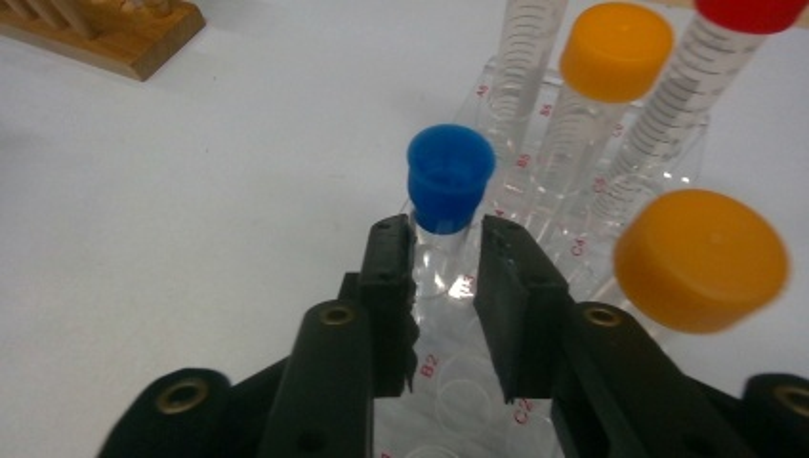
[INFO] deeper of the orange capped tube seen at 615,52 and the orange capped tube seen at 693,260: The orange capped tube seen at 615,52.
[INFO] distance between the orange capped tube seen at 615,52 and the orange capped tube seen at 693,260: 5 centimetres.
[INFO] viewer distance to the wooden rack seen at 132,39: 27 centimetres.
